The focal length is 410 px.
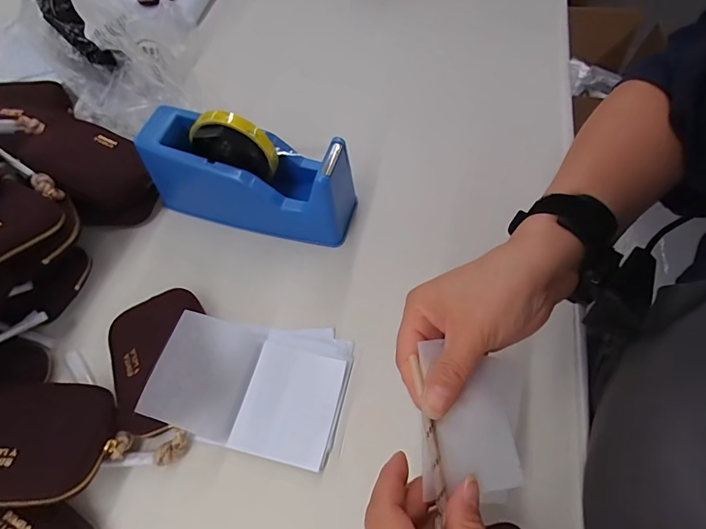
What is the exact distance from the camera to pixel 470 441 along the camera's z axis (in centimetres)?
24.0

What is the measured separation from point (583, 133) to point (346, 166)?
0.660 feet

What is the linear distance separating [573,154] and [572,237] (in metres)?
0.088

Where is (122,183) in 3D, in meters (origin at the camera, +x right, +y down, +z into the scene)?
(-0.231, -0.081, 0.411)

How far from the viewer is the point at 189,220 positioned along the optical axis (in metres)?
0.445

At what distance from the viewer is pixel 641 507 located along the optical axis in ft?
0.722

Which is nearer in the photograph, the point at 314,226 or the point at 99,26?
the point at 314,226

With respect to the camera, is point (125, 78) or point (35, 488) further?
point (125, 78)

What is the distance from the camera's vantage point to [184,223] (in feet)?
1.459

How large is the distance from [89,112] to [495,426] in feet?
1.819

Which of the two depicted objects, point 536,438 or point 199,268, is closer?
point 536,438

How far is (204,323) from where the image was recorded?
349 millimetres

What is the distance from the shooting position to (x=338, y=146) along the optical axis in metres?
0.366

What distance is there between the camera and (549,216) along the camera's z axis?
26.3 centimetres

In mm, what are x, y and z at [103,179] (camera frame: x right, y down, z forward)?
(-243, -83, 400)

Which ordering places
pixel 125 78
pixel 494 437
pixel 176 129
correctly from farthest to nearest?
pixel 125 78 → pixel 176 129 → pixel 494 437

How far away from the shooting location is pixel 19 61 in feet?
1.757

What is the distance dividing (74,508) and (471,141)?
2.533ft

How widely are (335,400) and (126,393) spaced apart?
0.167m

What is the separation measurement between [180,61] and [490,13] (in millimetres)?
611

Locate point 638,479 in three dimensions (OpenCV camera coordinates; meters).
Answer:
(0.161, 0.121, 0.227)

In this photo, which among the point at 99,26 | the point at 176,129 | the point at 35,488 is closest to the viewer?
the point at 35,488

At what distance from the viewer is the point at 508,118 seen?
0.710 metres
